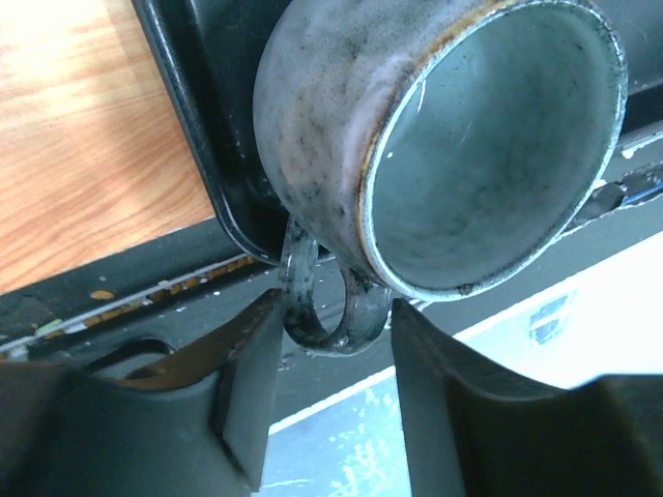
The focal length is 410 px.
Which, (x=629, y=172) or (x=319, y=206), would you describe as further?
(x=629, y=172)

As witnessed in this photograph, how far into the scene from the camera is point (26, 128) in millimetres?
126

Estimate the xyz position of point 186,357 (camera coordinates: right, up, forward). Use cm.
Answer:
(-3.2, -2.2, 8.4)

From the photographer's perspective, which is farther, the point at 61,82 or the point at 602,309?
the point at 602,309

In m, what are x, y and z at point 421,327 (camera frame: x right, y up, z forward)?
(0.022, -0.020, 0.107)

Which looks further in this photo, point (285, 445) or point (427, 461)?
point (285, 445)

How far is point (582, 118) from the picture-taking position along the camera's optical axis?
11.3cm

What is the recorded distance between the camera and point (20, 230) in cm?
14.1

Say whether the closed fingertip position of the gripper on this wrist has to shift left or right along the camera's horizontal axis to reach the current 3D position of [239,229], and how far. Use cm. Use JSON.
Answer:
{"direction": "left", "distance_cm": 3.5}

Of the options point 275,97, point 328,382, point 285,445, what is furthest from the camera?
point 285,445

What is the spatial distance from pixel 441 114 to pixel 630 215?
0.231 m

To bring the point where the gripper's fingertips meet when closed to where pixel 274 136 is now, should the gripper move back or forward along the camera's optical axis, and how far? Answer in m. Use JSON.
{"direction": "back", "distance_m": 0.042}

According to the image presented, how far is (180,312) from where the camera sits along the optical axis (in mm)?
191

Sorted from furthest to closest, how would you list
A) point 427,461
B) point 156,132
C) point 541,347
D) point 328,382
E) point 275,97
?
1. point 541,347
2. point 328,382
3. point 156,132
4. point 275,97
5. point 427,461

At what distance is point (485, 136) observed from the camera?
0.481 ft

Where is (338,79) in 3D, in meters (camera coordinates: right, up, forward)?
(0.000, 0.037, 0.086)

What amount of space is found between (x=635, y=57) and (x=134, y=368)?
0.989ft

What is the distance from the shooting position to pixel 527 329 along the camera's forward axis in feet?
1.092

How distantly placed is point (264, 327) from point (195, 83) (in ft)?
0.254

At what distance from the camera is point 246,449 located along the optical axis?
9.3 centimetres

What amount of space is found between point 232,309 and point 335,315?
60mm

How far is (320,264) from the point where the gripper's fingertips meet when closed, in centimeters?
6.0

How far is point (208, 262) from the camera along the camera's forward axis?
192 millimetres

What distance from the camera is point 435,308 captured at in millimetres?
264

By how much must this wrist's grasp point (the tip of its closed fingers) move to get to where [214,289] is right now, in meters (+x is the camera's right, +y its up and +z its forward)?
(-0.058, 0.001, 0.044)

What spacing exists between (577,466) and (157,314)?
0.184m
